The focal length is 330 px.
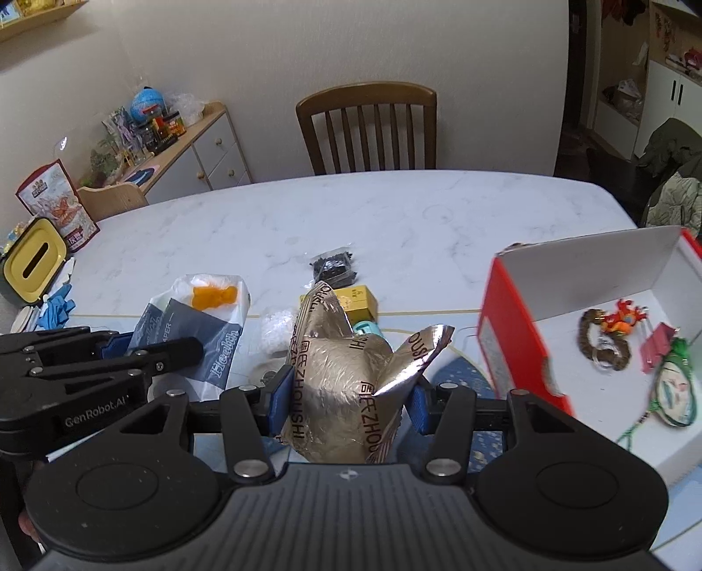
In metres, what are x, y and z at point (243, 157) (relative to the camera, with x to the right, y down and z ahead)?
(-0.415, -0.544, 1.186)

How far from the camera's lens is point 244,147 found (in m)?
1.163

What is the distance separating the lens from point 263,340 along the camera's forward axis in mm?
327

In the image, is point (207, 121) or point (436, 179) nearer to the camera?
point (436, 179)

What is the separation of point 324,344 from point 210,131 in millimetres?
1076

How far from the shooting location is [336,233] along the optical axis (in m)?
0.449

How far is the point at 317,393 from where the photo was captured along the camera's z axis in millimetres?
121

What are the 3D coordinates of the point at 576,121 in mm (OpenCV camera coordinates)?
(2075, -1559, 2135)

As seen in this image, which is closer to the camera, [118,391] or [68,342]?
[118,391]

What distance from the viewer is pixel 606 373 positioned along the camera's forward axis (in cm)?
24.8

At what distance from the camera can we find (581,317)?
11.36 inches

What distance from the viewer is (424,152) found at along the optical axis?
104.1cm

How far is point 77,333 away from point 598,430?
1.398 feet

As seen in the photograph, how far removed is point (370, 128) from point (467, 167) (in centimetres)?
42.7

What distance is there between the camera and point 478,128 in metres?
1.038

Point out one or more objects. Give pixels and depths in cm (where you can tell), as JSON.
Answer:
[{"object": "marble table", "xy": [395, 220], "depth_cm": 44.7}, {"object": "yellow box", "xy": [358, 301], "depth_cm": 32.3}, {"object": "yellow-lidded bin", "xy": [35, 259]}, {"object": "red box", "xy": [518, 334], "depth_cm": 21.0}, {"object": "wooden chair", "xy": [369, 128], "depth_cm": 101.6}, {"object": "crumpled gold foil bag", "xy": [347, 378], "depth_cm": 11.9}]

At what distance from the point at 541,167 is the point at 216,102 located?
1302mm

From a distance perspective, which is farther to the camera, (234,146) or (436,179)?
(234,146)
